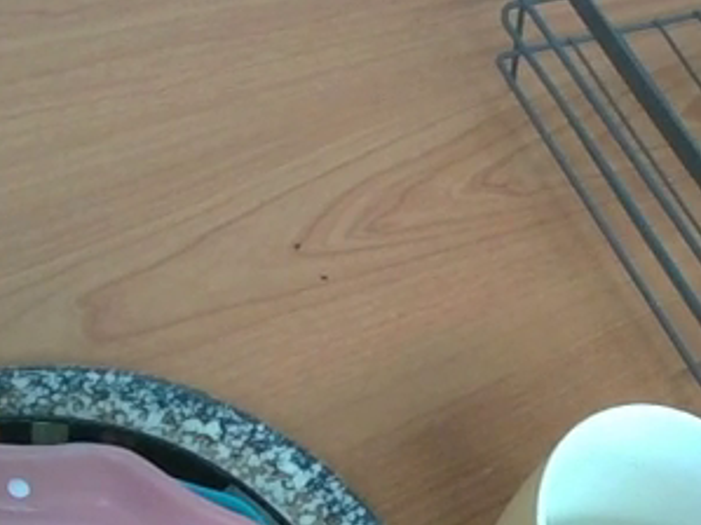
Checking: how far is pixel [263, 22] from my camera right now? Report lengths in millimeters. 473
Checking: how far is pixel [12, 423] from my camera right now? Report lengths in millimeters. 302
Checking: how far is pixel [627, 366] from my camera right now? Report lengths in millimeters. 398
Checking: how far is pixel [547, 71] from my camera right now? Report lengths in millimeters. 493
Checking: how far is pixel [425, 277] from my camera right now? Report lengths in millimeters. 406
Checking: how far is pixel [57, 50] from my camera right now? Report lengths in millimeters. 438
